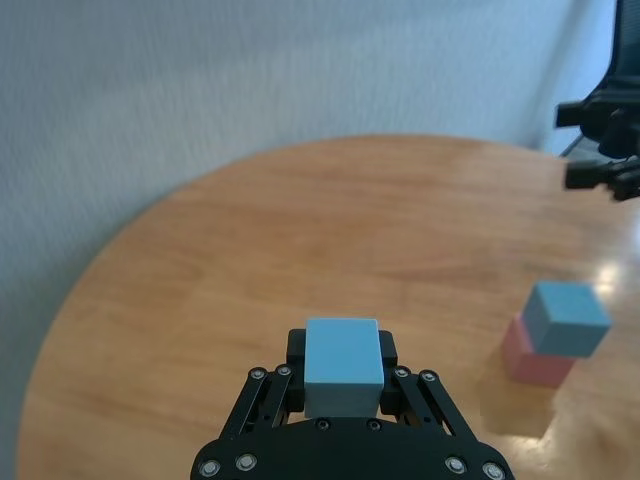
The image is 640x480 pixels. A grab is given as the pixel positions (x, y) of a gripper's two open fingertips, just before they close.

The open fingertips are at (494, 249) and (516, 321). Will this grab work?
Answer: No

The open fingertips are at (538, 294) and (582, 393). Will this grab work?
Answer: Yes

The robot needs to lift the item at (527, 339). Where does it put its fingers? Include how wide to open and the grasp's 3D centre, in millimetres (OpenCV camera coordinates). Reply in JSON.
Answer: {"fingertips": [[499, 315], [594, 377]], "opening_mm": 57, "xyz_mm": [134, 59, 230]}

